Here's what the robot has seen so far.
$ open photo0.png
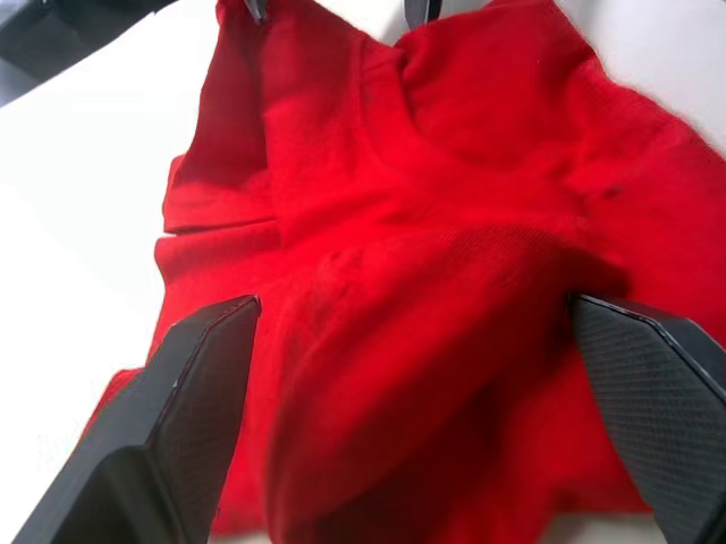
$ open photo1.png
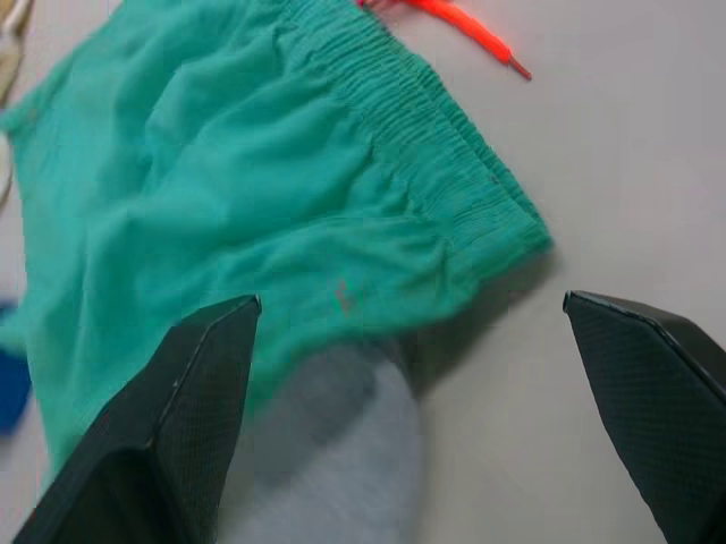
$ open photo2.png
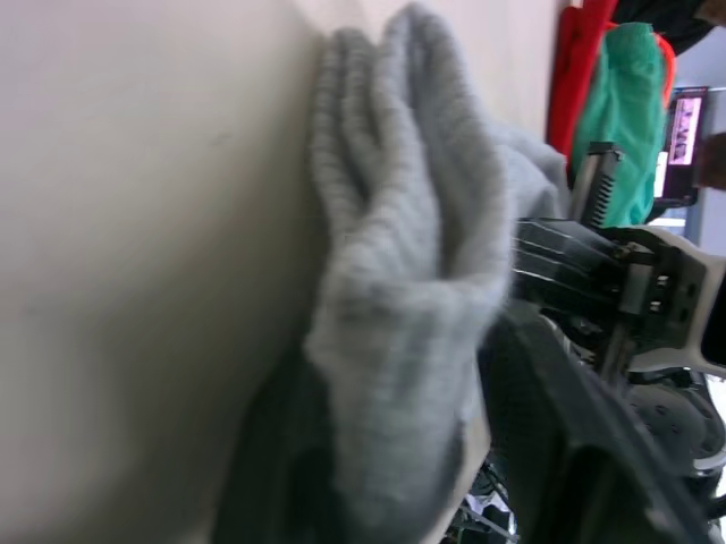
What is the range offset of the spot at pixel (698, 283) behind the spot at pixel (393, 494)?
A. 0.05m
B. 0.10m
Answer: B.
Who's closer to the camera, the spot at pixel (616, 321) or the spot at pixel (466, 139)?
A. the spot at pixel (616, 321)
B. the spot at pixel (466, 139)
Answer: B.
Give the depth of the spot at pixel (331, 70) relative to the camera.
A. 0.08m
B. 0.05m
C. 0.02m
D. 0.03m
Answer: A.
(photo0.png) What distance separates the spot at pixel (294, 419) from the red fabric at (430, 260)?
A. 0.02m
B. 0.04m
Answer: B.
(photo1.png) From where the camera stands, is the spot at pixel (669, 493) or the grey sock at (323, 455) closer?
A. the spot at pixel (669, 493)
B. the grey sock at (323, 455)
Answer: A.
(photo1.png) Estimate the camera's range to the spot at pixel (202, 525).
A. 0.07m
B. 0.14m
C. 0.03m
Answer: A.
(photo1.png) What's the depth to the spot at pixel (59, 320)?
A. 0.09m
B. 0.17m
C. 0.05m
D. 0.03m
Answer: B.
